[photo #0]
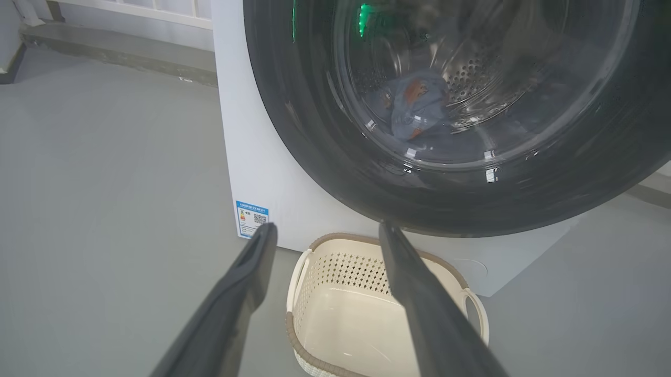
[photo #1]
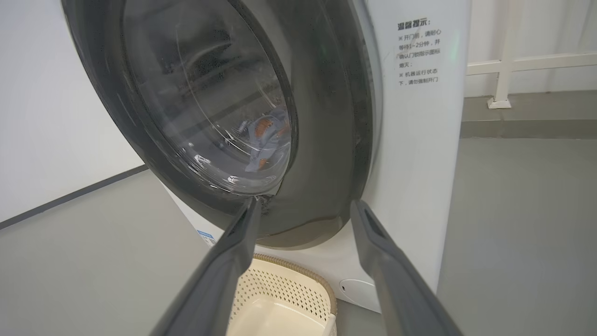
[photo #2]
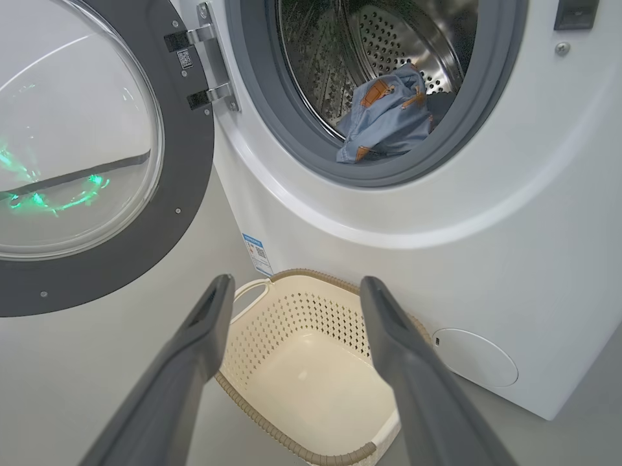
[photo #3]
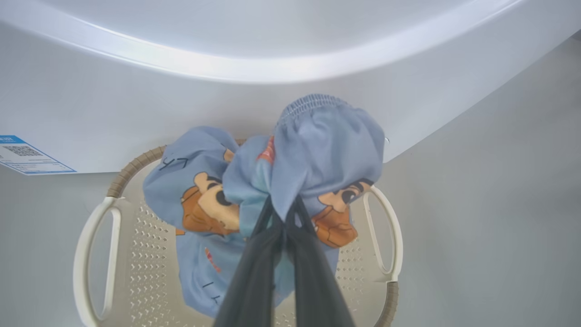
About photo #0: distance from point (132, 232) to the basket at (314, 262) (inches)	15.2
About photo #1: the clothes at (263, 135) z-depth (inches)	15.3
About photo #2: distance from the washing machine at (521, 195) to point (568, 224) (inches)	1.5
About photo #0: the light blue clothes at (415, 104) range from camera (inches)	15.2
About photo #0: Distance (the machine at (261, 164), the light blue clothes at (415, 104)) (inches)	9.9
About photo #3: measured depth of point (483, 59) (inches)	7.5
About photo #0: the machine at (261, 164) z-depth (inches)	15.8
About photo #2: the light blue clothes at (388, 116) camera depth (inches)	15.0
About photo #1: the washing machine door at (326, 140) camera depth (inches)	6.6
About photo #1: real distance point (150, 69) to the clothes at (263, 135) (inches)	7.8
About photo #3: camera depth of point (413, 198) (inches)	16.1
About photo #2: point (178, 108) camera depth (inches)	15.9
